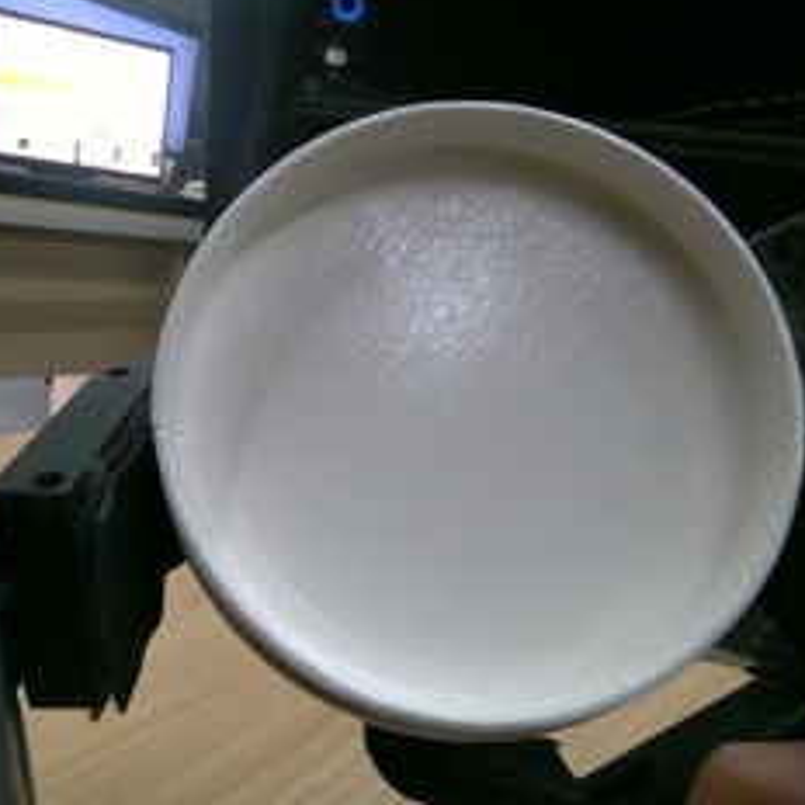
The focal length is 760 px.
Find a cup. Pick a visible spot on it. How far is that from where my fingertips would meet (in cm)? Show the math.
Where the fingertips would meet: pixel (428, 439), depth ≈ 11.4 cm
Cup: pixel (480, 435), depth ≈ 8.7 cm
Ahead = object depth - fingertip depth = 8.7 - 11.4 = -2.7 cm
Right of the fingertips ≈ 0.4 cm
Down from the fingertips ≈ -0.2 cm
Distance = √(ahead² + right² + down²) = √((-2.7)² + 0.4² + (-0.2)²) = 2.7 cm
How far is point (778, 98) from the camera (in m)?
1.07
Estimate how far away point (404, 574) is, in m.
0.08
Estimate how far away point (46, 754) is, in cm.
27.7
